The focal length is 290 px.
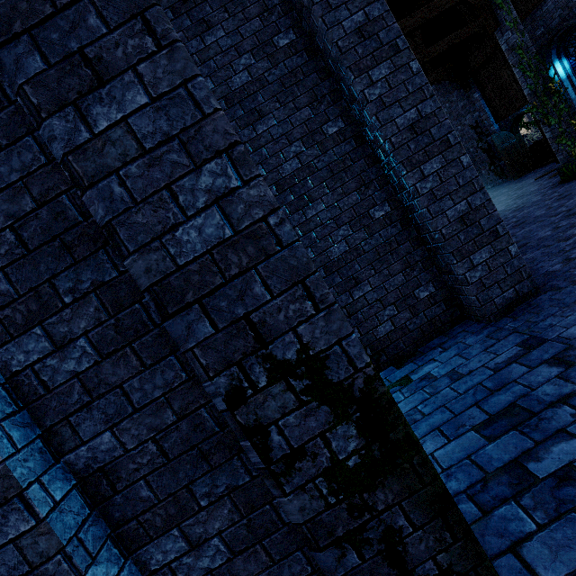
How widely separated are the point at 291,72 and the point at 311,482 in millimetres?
5418

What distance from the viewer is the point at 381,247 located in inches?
189

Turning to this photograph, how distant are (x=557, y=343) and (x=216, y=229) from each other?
408 cm

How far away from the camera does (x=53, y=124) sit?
4.52 ft

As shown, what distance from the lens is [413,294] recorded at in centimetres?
487

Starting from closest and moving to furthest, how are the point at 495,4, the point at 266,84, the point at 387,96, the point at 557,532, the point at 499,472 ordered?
1. the point at 557,532
2. the point at 499,472
3. the point at 387,96
4. the point at 266,84
5. the point at 495,4

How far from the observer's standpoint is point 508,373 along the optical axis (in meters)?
3.36

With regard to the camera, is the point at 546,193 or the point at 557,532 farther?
the point at 546,193

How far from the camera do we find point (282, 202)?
469 centimetres

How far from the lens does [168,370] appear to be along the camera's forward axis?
1.75 m

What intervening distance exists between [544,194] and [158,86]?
1230 cm

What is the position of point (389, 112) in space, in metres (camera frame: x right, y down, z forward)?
(1.48, -2.57, 4.20)

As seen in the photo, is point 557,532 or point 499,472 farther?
point 499,472

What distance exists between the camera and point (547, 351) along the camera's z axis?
3.32 m

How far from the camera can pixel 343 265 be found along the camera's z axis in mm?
4789

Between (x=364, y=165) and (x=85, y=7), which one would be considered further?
(x=364, y=165)

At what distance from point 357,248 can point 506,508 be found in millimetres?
3524

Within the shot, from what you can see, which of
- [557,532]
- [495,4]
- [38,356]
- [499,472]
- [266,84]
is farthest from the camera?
[495,4]

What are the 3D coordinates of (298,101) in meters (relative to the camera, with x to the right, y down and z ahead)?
(0.17, -2.99, 4.62)

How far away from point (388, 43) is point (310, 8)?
1219 millimetres

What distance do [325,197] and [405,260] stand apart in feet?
5.59

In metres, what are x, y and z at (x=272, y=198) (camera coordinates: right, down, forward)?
(-0.08, -0.45, 1.45)

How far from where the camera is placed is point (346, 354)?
4.93 ft
